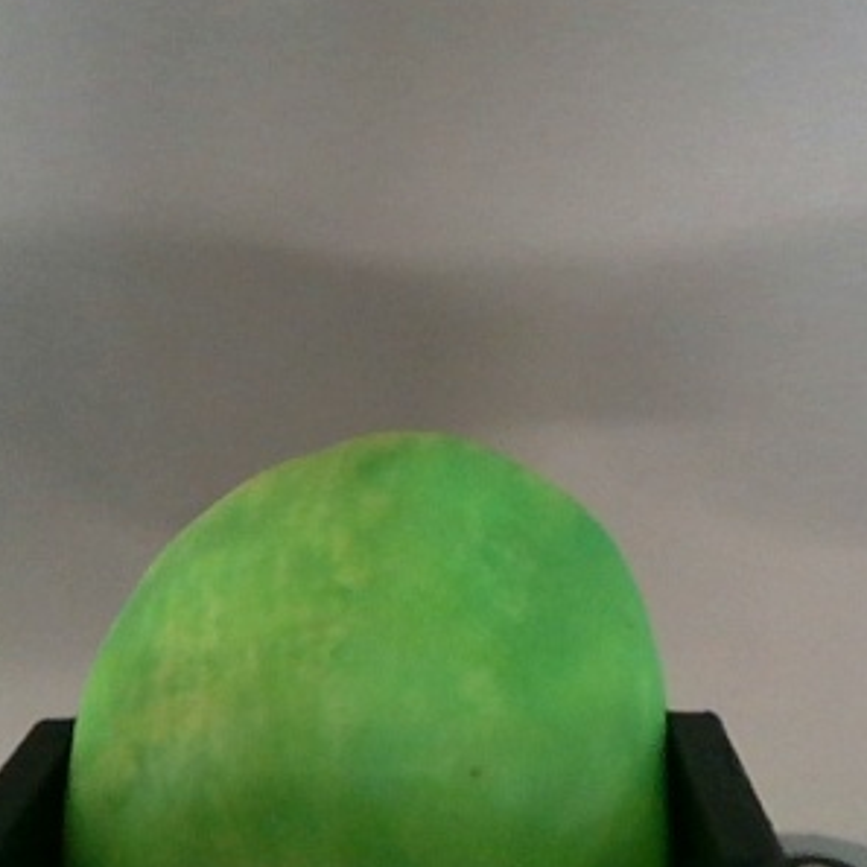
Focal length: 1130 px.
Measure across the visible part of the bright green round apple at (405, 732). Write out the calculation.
Actual size ~ 7.1 cm
Edges: (77, 732), (664, 732)
Size in pixels = 664 - 77 = 587 px
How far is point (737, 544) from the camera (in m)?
0.267
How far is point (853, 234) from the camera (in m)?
0.225
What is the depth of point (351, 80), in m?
0.221
